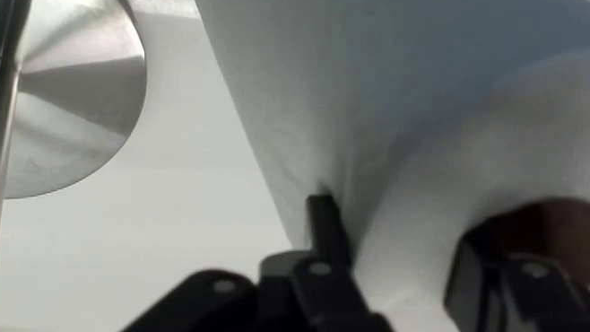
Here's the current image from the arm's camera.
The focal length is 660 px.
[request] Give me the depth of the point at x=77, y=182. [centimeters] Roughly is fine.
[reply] About 44 cm.
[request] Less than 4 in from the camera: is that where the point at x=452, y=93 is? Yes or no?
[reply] No.
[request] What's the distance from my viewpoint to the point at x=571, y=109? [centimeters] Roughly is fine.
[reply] About 13 cm.
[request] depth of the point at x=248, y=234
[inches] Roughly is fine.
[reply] About 20 in.
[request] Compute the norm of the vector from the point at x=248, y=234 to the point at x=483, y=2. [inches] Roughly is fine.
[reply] About 15 in.
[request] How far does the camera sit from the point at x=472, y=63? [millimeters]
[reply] About 129 mm.
